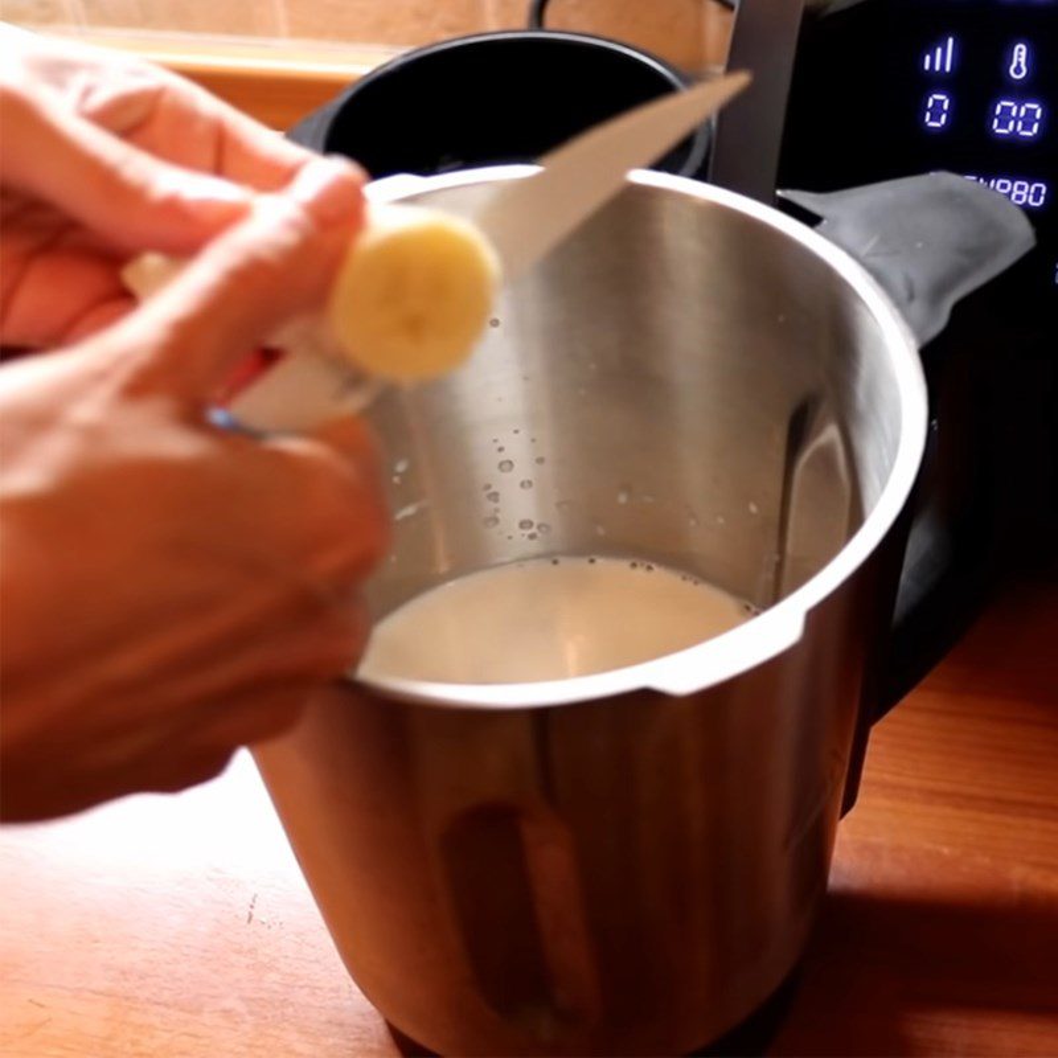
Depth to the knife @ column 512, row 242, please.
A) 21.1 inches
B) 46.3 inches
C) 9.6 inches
A
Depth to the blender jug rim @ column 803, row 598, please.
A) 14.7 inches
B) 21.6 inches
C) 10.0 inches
B
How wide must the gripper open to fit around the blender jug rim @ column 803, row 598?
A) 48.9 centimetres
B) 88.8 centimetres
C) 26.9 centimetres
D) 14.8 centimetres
D
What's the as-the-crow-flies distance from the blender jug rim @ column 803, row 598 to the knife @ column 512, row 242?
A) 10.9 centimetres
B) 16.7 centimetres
A
